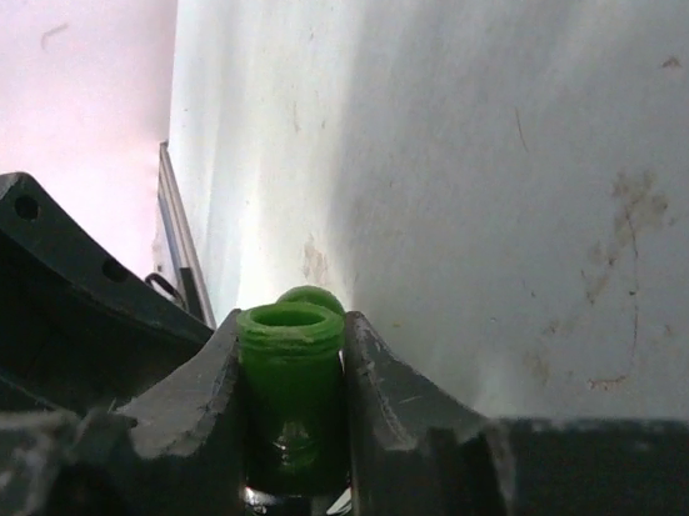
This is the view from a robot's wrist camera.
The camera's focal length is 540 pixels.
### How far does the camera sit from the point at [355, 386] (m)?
0.099 metres

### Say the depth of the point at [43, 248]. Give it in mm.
152 millimetres

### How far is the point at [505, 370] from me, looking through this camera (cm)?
13.0 centimetres

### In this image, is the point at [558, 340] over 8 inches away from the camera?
no

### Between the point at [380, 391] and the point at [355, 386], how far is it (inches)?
0.4 inches

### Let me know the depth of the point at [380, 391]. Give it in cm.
8.9 centimetres

